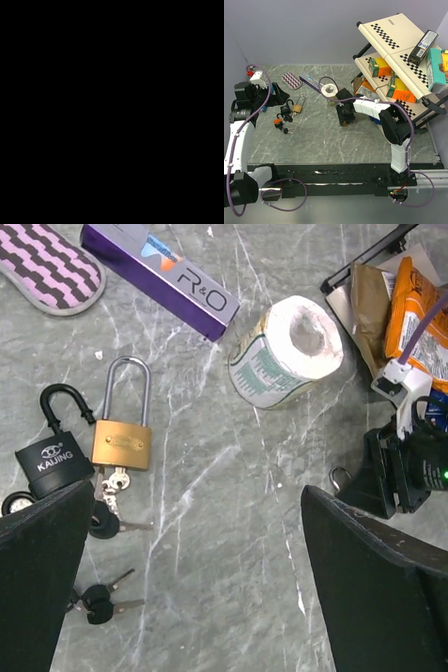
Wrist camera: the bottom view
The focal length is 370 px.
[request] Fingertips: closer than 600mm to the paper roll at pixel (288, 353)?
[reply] Yes.
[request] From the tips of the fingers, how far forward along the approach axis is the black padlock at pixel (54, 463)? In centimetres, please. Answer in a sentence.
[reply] Ignoring sideways offset, the black padlock at pixel (54, 463) is ahead of the fingertips along the gripper's axis by 11.6cm.
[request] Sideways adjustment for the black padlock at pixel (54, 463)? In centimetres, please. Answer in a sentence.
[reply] The sideways correction needed to align the end effector with the black padlock at pixel (54, 463) is 13.7cm left.
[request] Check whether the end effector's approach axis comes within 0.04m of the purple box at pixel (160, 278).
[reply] No.
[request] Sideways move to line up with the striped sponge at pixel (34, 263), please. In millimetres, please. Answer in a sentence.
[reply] Seen from the wrist camera, the striped sponge at pixel (34, 263) is offset from the fingertips by 179mm left.
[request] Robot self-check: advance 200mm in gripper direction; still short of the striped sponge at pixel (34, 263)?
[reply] Yes.
